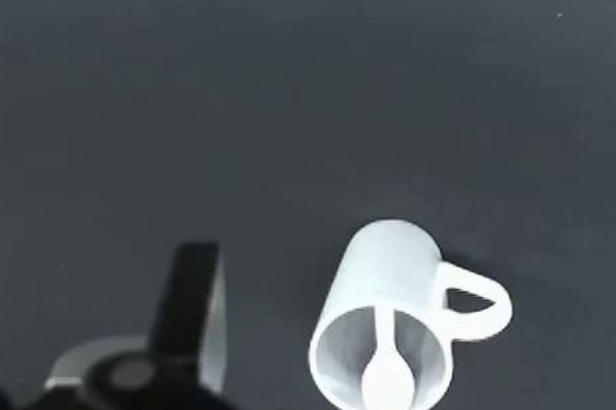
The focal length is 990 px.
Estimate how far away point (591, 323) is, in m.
0.70
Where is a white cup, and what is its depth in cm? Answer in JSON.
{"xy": [396, 280], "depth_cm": 60.3}
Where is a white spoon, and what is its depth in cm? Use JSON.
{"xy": [390, 385], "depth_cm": 61.1}
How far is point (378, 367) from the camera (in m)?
0.62
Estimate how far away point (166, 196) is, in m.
0.72
